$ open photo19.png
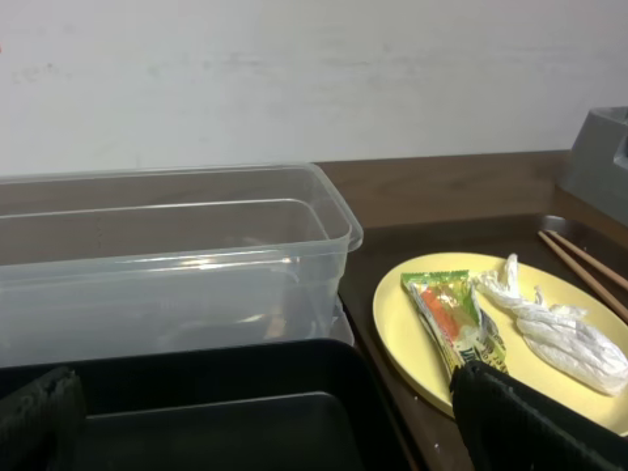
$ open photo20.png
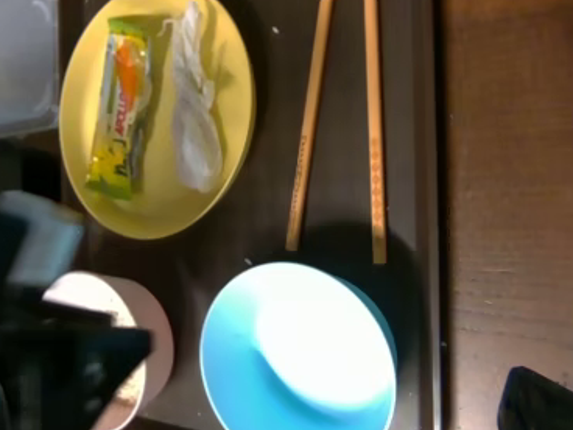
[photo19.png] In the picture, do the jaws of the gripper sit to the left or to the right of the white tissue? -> left
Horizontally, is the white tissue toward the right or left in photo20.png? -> left
